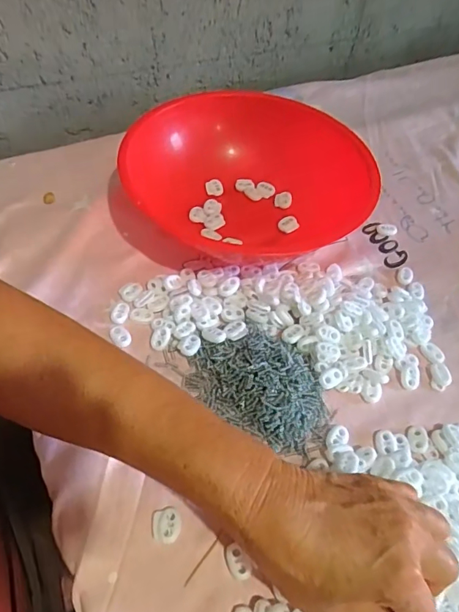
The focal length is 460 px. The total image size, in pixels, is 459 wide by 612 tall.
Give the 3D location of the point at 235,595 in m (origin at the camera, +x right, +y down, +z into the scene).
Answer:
(0.004, 0.188, 0.298)

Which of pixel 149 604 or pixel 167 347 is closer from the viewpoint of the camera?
pixel 149 604

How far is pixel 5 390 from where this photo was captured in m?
0.280

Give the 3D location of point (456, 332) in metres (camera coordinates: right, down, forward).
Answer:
(0.219, 0.025, 0.444)

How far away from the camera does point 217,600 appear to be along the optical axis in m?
0.297

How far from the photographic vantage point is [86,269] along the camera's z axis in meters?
0.447

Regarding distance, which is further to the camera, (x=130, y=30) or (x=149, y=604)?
(x=130, y=30)

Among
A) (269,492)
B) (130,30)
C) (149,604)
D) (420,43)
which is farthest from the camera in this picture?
(420,43)

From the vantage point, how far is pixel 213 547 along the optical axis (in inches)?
12.36

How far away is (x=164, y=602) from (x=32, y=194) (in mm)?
418

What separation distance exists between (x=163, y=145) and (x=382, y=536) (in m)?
0.403

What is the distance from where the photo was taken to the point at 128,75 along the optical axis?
77.1 cm

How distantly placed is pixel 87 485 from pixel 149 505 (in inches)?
1.80

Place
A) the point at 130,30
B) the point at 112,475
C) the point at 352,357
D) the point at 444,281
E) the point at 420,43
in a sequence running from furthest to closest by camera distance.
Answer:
1. the point at 420,43
2. the point at 130,30
3. the point at 444,281
4. the point at 352,357
5. the point at 112,475

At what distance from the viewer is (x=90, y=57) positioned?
732 mm

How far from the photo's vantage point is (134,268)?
45.2cm

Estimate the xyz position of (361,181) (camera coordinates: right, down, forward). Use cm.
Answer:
(13.1, -12.4, 45.7)

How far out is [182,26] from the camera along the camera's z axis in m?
0.765

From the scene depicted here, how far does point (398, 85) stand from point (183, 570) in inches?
28.43

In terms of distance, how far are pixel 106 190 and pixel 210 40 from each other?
0.466m

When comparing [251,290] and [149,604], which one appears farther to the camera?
[251,290]

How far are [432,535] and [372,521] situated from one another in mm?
51

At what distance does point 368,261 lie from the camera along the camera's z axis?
48.8 centimetres
